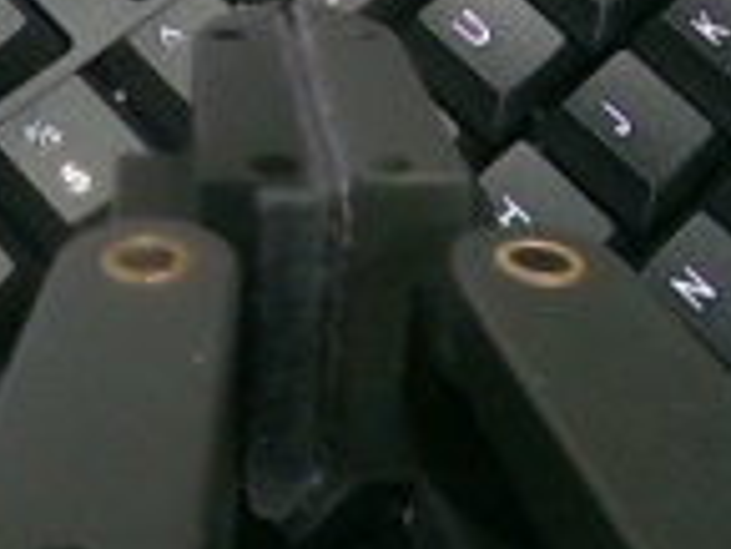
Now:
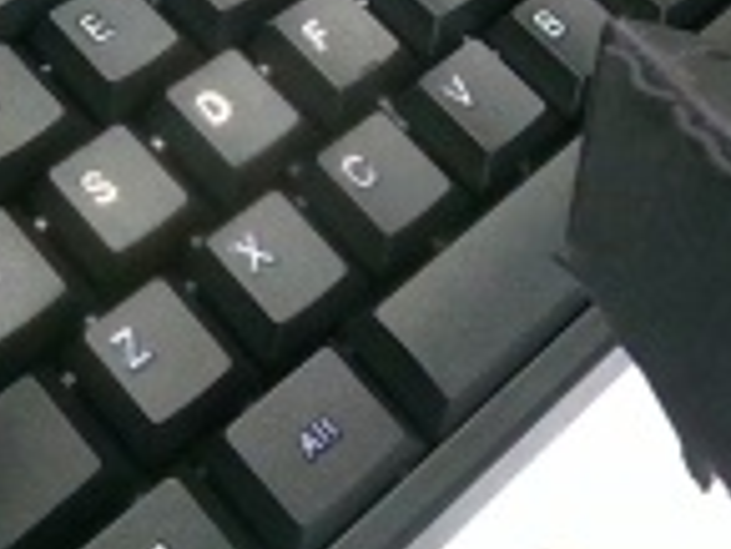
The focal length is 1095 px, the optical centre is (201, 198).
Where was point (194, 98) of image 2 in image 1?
out of view
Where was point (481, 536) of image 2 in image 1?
out of view
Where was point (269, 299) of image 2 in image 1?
out of view
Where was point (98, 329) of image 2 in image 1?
out of view
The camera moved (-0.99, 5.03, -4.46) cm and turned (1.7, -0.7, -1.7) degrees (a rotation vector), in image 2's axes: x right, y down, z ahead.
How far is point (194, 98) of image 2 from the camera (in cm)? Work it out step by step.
Match in image 1: out of view, so can't triangulate
Estimated depth: about 14.3 cm
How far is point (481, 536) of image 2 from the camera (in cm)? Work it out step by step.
Match in image 1: out of view, so can't triangulate
Estimated depth: about 13.8 cm
